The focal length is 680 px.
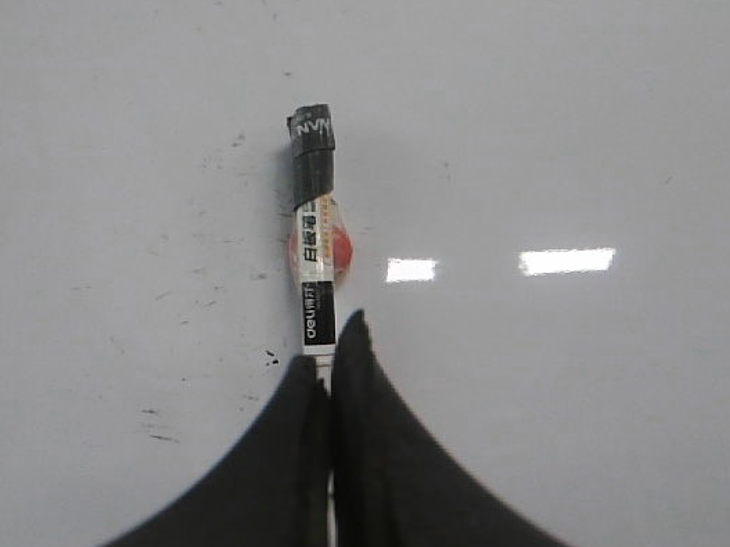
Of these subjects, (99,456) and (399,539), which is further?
(99,456)

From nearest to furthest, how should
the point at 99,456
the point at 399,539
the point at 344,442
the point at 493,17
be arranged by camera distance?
the point at 399,539 < the point at 344,442 < the point at 99,456 < the point at 493,17

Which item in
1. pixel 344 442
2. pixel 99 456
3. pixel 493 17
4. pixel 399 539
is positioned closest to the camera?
pixel 399 539

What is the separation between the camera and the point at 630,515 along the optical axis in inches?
12.54

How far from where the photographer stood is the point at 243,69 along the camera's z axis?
335mm

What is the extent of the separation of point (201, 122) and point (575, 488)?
0.811 feet

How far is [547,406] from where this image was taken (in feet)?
1.063

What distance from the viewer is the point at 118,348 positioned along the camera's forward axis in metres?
0.322

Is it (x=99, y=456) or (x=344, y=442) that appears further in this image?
(x=99, y=456)

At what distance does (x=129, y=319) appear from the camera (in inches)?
12.73

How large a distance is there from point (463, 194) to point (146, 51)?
6.85 inches

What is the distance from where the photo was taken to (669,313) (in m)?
0.328

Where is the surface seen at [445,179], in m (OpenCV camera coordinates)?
(0.039, -0.046, 0.333)

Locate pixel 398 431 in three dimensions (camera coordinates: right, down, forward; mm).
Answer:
(4, 21, 93)

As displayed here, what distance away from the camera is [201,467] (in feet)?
1.044

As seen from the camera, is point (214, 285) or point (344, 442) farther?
point (214, 285)

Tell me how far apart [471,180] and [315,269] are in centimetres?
9.2

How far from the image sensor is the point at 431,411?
324 millimetres

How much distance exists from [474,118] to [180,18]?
0.511 ft

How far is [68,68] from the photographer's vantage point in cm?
33.4

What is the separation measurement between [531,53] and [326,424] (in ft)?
0.905

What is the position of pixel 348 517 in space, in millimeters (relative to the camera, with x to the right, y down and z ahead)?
(-2, 33, 94)

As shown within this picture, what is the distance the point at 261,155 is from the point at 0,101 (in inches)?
5.26
